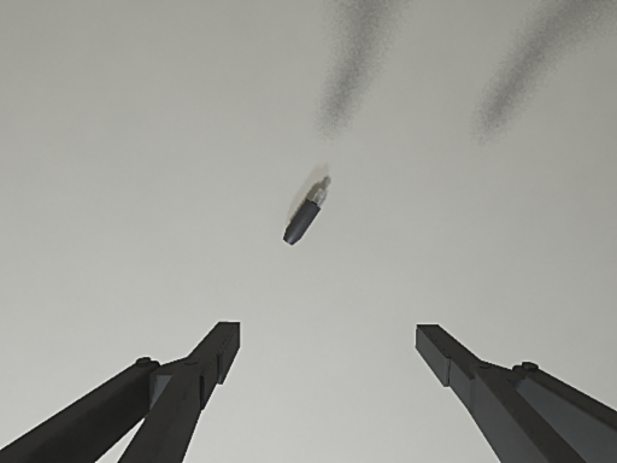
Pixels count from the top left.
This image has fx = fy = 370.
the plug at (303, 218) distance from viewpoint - 10 inches.
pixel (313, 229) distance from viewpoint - 10 inches.
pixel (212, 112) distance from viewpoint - 10 inches.
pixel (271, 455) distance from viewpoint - 11 inches.
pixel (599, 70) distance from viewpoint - 10 inches.
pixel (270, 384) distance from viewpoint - 10 inches.
